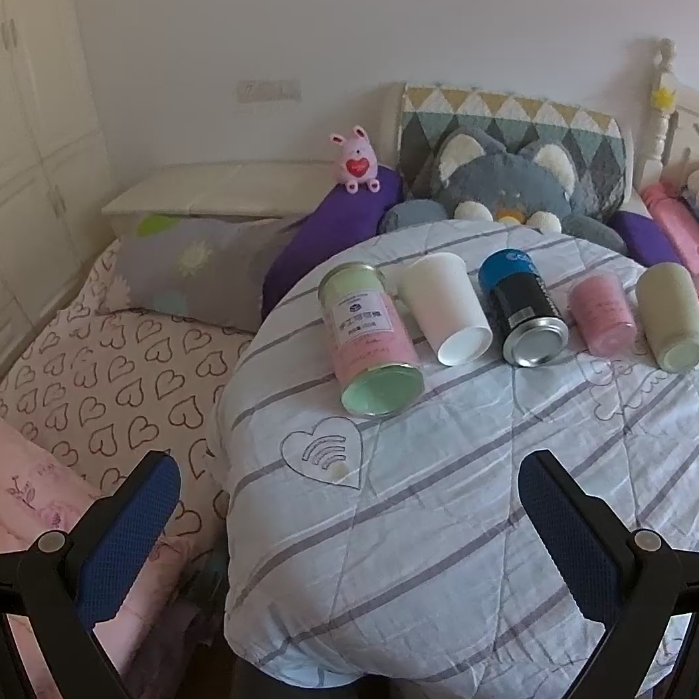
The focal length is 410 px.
### If this shot were displayed mirrored, like a selfie preview, is the pink cup @ [597, 302] on the right or left of the white paper cup @ [438, 293]?
a: right
b: left
b

### Advising a photographer using on-camera flash on two matching objects: which risks being overexposed, the white paper cup @ [438, 293] or the grey cat plush?
a: the white paper cup
b: the grey cat plush
a

### With y measured downward from the top of the image, whose center has the higher y number, the pink cup @ [597, 302] or the grey cat plush?
a: the grey cat plush
b: the pink cup
b

### If this image were a map with north pointing down, which of the grey cat plush or the pink cup @ [597, 302] would lie further north?
a: the grey cat plush
b: the pink cup
b

### If you were moving the pink cup @ [597, 302] instead, would you move it right or left, as the camera sees it, to put it dead centre?
a: right
b: left
b

### If a background remover erased everything farther away than the nearer of the grey cat plush and the pink cup @ [597, 302], would the grey cat plush be erased?
a: no
b: yes
b

